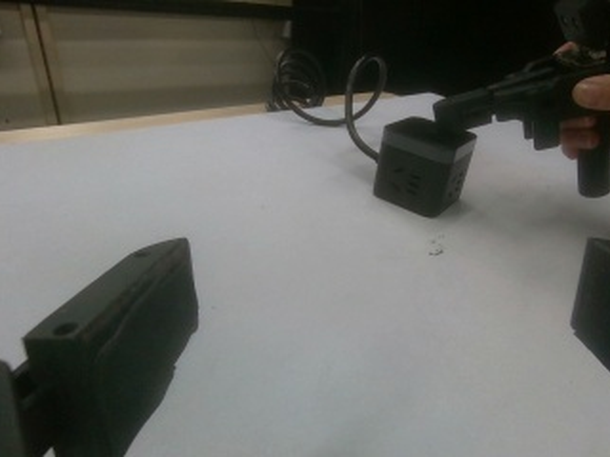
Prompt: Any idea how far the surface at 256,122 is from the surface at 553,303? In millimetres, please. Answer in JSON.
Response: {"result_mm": 348}

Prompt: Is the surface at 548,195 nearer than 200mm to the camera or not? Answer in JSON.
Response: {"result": false}

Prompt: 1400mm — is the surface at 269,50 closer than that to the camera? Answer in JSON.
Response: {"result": false}

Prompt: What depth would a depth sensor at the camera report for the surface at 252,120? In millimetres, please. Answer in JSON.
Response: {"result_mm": 469}

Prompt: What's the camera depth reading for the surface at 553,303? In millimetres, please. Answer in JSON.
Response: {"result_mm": 234}

